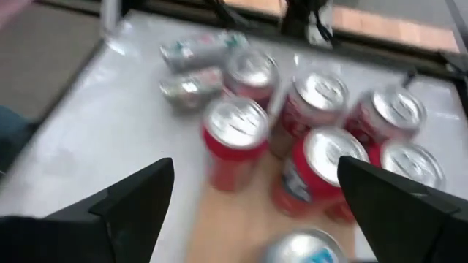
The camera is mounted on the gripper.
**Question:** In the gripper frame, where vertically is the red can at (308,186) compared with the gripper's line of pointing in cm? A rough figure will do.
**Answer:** 6 cm down

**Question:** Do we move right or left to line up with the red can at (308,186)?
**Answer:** right

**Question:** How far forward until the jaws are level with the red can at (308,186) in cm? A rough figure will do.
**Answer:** 8 cm

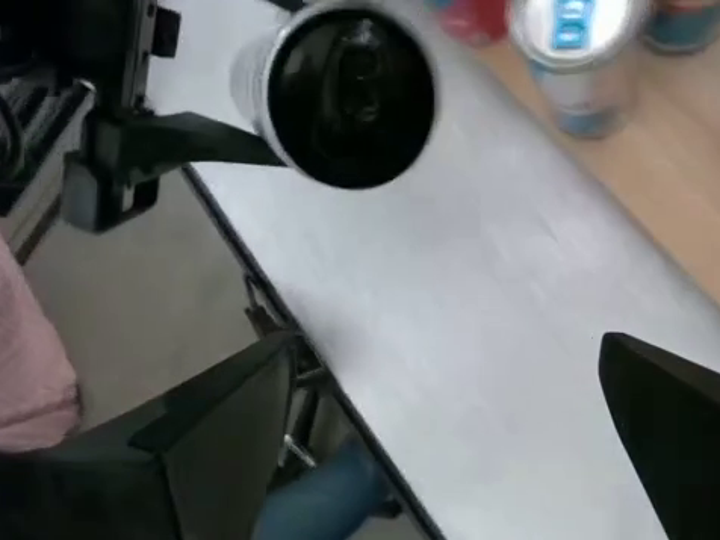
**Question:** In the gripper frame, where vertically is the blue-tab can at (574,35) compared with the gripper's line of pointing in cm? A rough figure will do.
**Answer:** 8 cm up

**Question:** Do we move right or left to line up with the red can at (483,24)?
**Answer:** right

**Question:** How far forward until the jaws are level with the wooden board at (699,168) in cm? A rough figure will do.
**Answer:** 20 cm

